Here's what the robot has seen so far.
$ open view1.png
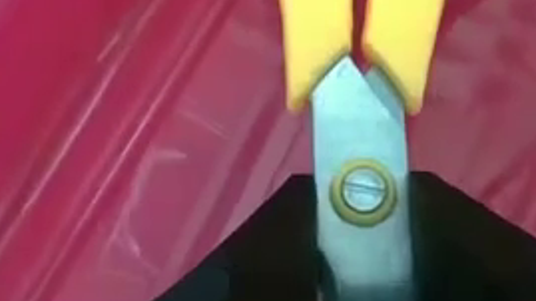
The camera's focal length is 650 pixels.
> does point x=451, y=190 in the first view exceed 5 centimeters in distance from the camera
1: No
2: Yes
2
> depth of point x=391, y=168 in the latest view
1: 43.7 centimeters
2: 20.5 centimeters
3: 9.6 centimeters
3
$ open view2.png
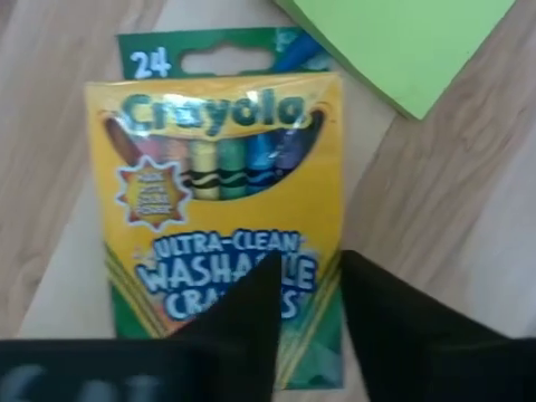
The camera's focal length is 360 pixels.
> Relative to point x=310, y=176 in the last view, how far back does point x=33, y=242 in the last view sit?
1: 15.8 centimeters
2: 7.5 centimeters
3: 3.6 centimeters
3
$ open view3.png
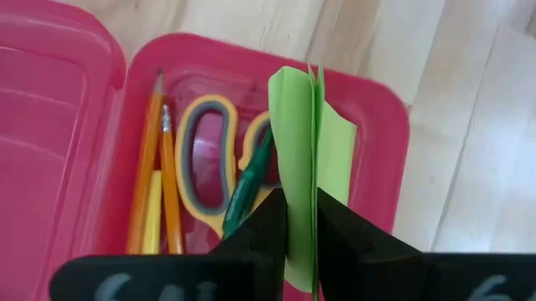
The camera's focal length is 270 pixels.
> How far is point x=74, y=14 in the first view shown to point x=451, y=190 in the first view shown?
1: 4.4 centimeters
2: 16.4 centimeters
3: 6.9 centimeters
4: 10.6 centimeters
4
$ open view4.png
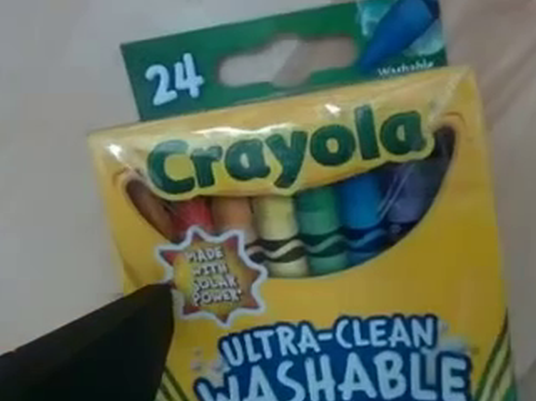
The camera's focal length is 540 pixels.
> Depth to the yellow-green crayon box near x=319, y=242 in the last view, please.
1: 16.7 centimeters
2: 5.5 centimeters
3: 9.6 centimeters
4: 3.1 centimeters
3
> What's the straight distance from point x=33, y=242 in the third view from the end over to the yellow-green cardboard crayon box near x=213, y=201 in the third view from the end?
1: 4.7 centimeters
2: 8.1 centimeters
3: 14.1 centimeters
2
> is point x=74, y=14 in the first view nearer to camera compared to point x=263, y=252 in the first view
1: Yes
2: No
2
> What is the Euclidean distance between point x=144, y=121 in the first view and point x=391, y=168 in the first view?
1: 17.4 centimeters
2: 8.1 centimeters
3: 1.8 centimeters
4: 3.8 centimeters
2
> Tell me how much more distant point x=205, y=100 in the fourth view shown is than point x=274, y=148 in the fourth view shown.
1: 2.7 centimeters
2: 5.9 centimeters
1
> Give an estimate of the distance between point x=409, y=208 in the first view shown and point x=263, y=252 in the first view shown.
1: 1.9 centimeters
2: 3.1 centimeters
2
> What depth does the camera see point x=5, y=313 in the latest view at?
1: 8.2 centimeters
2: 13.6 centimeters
2
